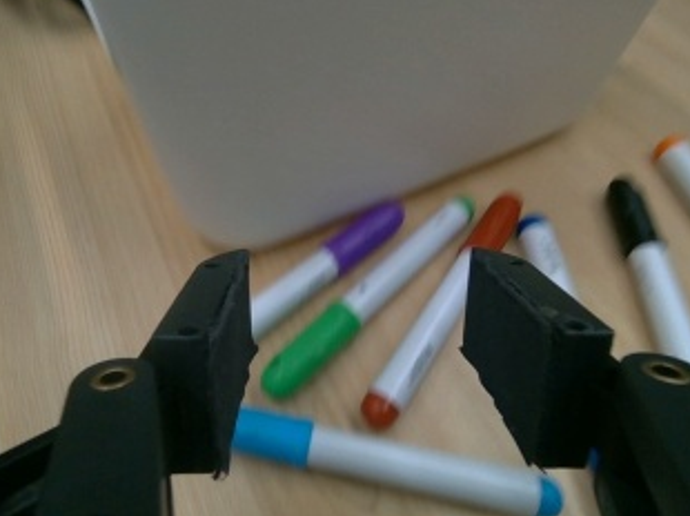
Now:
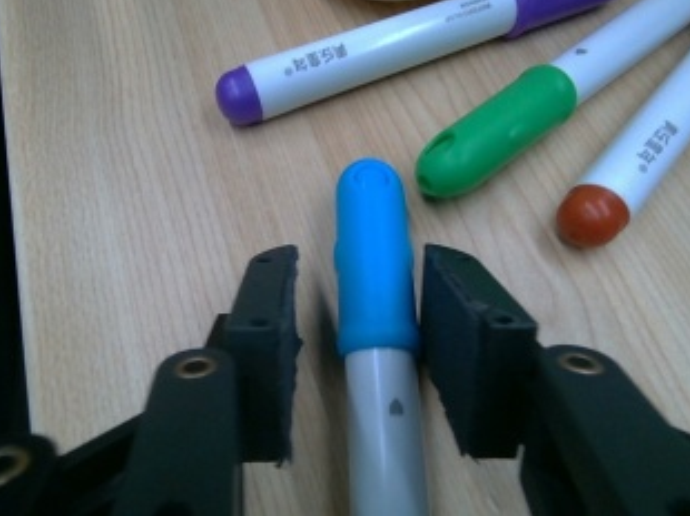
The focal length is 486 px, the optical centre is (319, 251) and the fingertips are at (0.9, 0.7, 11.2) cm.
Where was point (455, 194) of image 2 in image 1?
[289, 392]
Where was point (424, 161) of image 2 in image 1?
[264, 377]
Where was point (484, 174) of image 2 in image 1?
[306, 378]
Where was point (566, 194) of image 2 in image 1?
[364, 395]
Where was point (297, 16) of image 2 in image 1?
[188, 261]
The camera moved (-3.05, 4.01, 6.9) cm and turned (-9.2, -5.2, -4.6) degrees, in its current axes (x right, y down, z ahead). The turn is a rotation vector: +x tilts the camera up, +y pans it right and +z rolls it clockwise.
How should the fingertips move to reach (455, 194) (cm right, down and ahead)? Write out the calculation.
In image 1: (289, 392)
Lens distortion: small
With the camera's turn undone = (289, 392) rotated by (9.2, 5.2, 4.6) degrees = (326, 309)
Disparity in x = 326 − 455 = -129 px
Pixels from centre = 326 − 319 = 7 px
Depth = (focal length × move right − pixels from centre × move ahead) / disparity = (486 × (-3.05) − 7 × 6.9) / (-129) = (-1482.3 − 48.3) / (-129) = -1530.6 / (-129) = 11.9 cm
Right of the camera = (x − centre x) × depth / focal length = (455 − 319) × 11.9 / 486 = 3.3 cm
Down from the camera = (y − centre y) × depth / focal length = (194 − 251) × 11.9 / 486 = -1.4 cm
Offset = (right, down, depth) − fingertips = (3.3, -1.4, 11.9) − (0.9, 0.7, 11.2) = (2.4, -2.1, 0.7) cm
If I closed now, would that point be between the fingertips? maybe
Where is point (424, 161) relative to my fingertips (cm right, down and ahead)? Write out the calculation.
In image 1: (264, 377)
Lens distortion: small
With the camera's turn undone = (264, 377) rotated by (9.2, 5.2, 4.6) degrees = (303, 293)
Disparity in y = 293 − 161 = 132 px
Pixels from centre = 293 − 251 = 42 px
Depth = (focal length × move down − pixels from centre × move ahead) / disparity = (486 × 4.01 − 42 × 6.9) / 132 = (1948.86 − 289.8) / 132 = 1659.06 / 132 = 12.6 cm
Right of the camera = (x − centre x) × depth / focal length = (424 − 319) × 12.6 / 486 = 2.7 cm
Down from the camera = (y − centre y) × depth / focal length = (161 − 251) × 12.6 / 486 = -2.3 cm
Offset = (right, down, depth) − fingertips = (2.7, -2.3, 12.6) − (0.9, 0.7, 11.2) = (1.8, -3.0, 1.4) cm
If I closed now, would that point be between the fingertips? no
